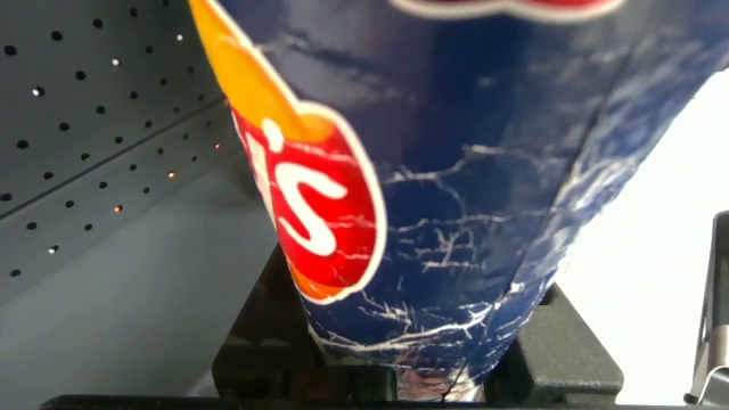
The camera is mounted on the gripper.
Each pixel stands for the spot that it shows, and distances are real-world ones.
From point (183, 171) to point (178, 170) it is 0.7 cm.
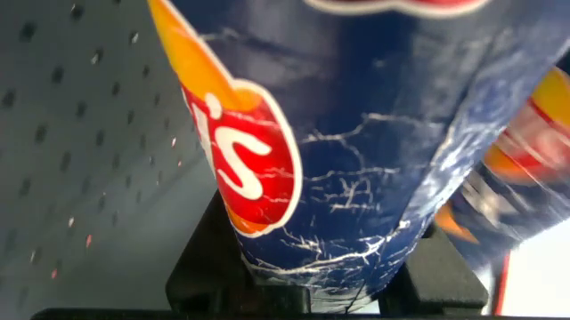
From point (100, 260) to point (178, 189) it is 8.7 cm.
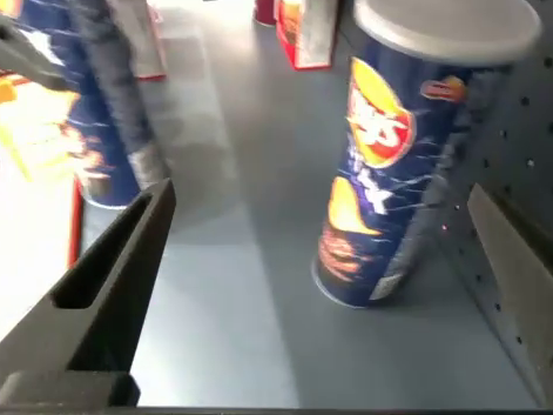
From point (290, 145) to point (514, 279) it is 32.9 cm.
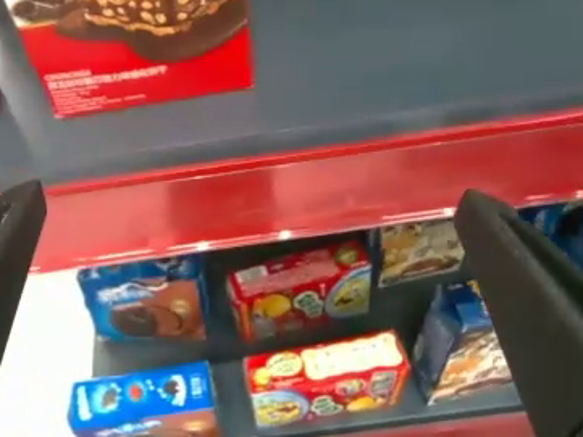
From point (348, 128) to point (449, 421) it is 38.5 cm.
